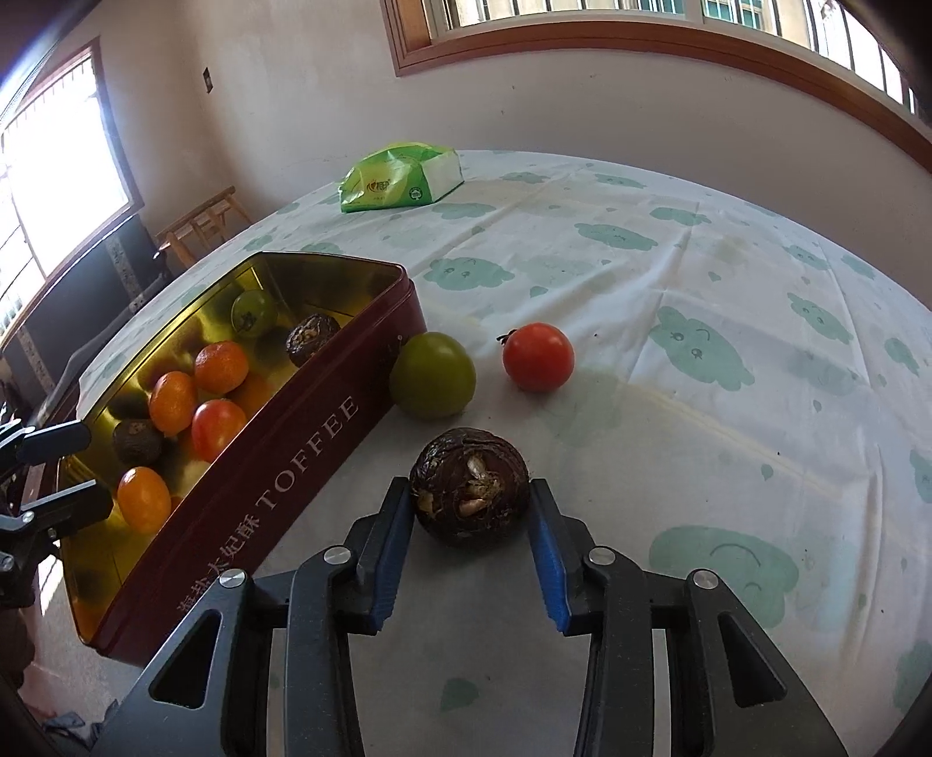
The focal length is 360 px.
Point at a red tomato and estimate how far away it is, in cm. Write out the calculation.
Pixel: (539, 357)
Endpoints: (526, 324), (550, 391)
Size in pixels = √((550 − 526)² + (391 − 324)²) = 71 px
True size ≈ 3.1 cm
Distance = focal length × true size / size in pixels = 360 × 3.1 / 71 = 15.7 cm
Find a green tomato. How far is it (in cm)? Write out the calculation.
Pixel: (433, 376)
Endpoints: (418, 419), (451, 336)
Size in pixels = √((451 − 418)² + (419 − 336)²) = 89 px
True size ≈ 3.7 cm
Distance = focal length × true size / size in pixels = 360 × 3.7 / 89 = 15.0 cm
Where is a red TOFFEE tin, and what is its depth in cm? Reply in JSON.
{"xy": [280, 466], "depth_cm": 12.0}
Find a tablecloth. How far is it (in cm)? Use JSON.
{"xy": [670, 280], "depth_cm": 20.7}
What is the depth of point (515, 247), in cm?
25.9
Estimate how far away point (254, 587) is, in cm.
6.5
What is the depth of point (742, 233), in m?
0.252
